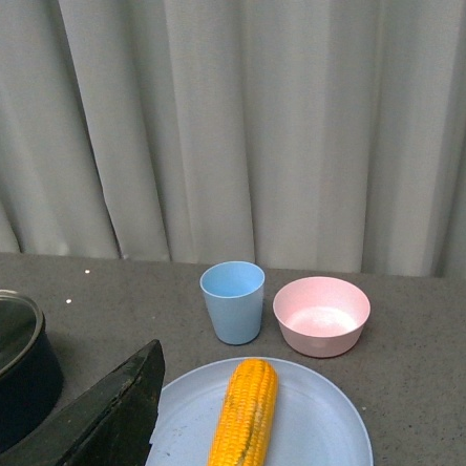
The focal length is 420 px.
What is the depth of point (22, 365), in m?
0.388
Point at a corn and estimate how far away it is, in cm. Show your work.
Position in the image: (239, 448)
Endpoints: (217, 427), (268, 441)
Span in the image = √((268 - 217)² + (441 - 427)²) = 53 px
Real span ≈ 4.6 cm
Distance from the camera = focal length × real span / span in the image = 420 × 4.6 / 53 = 36.5 cm
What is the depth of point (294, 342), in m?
0.497
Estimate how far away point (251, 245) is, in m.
0.666
